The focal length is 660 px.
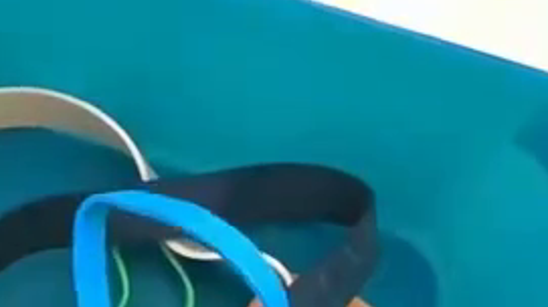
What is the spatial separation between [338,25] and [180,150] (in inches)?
2.50

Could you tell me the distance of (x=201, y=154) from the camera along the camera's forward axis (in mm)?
182

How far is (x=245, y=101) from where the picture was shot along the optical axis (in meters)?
0.162

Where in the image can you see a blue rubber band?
[98,303]

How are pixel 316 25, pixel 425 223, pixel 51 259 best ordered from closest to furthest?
pixel 316 25 < pixel 51 259 < pixel 425 223

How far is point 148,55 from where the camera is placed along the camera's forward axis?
0.156 m

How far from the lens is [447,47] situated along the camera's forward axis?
5.51 inches

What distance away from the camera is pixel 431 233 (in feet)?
0.610

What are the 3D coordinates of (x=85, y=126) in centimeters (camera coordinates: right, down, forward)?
(-5.2, -0.7, 18.0)

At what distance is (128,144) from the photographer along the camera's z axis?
0.573ft

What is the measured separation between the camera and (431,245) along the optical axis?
18.7cm

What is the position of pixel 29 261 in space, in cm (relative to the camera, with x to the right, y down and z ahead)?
(-6.3, 2.8, 16.2)

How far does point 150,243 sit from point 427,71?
81 millimetres

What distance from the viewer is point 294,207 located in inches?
7.14

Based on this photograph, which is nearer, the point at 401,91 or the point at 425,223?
the point at 401,91

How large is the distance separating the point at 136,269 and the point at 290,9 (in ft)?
0.251

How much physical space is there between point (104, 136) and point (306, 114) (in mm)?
58
